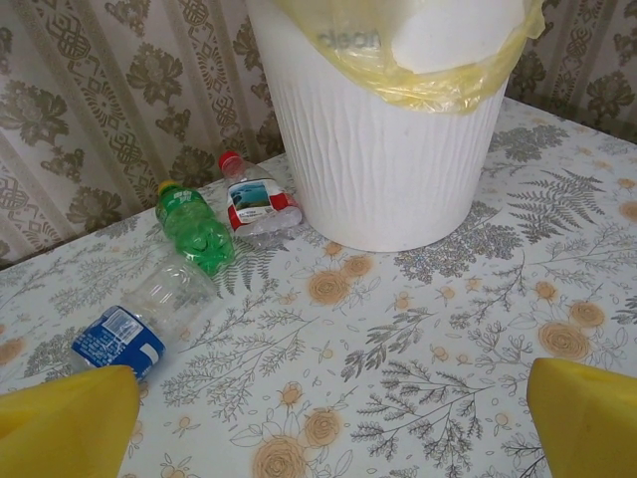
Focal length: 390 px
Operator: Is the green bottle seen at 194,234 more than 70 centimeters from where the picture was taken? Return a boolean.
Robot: false
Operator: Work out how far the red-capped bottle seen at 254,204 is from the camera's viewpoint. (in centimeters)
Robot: 46.2 centimeters
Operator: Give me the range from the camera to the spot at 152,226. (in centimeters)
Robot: 51.3 centimeters
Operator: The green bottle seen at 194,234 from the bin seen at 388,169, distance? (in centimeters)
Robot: 21.0 centimeters
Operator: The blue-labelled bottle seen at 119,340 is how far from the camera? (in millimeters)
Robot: 314 millimeters
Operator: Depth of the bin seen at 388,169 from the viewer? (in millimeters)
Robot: 347 millimeters
